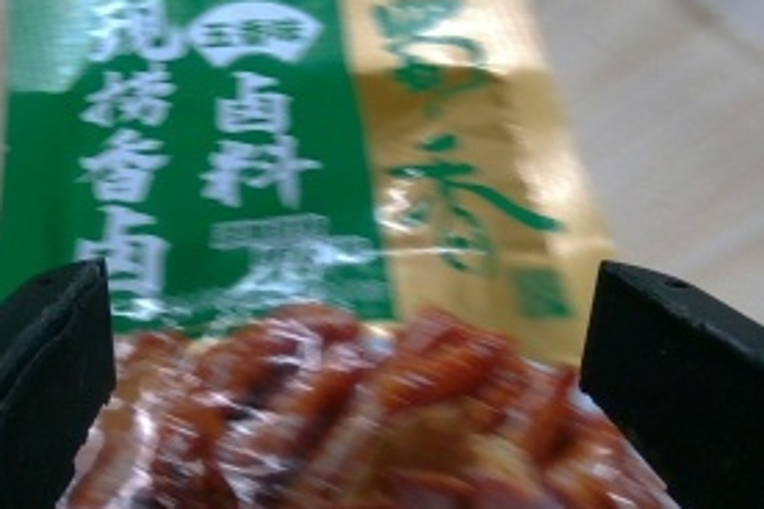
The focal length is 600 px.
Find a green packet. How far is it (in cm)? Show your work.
Location: (289, 136)
Edges: (5, 116), (574, 152)
Apparent size = √((574 − 5)² + (152 − 116)²) = 570 px
Real size ≈ 16.5 cm
Distance = focal length × real size ÷ apparent size = 600 × 16.5 ÷ 570 = 17.4 cm
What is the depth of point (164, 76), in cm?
18.0
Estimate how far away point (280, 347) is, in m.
0.138
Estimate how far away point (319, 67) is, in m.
0.180
